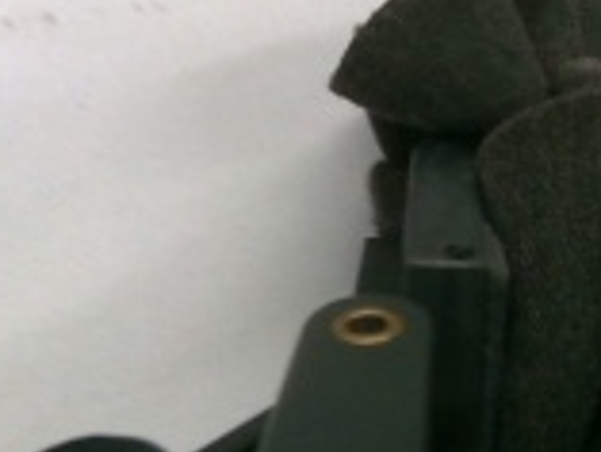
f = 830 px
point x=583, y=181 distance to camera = 8.7 centimeters.
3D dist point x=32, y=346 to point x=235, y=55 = 5.8 centimeters.
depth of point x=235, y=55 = 14.7 centimeters.
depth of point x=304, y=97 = 14.2 centimeters.
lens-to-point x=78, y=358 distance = 11.7 centimeters.
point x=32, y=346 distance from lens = 11.8 centimeters.
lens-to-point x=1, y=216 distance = 12.8 centimeters.
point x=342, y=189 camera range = 13.0 centimeters.
